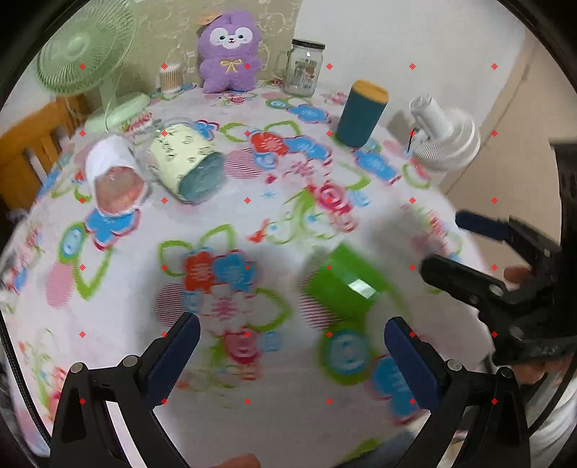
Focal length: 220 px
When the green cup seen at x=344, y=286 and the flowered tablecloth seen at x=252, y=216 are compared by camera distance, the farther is the flowered tablecloth.
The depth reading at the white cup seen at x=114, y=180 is 6.2 inches.
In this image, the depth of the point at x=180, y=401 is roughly 4.8 inches.
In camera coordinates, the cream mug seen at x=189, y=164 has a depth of 6.5 inches.
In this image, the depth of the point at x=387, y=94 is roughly 9.8 inches.
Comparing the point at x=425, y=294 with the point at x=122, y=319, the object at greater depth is the point at x=425, y=294.
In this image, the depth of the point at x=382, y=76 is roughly 20.2 inches.
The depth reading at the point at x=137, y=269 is 6.6 inches.
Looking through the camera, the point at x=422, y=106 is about 19.3 inches away.
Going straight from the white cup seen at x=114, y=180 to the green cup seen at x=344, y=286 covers 9.2 inches.
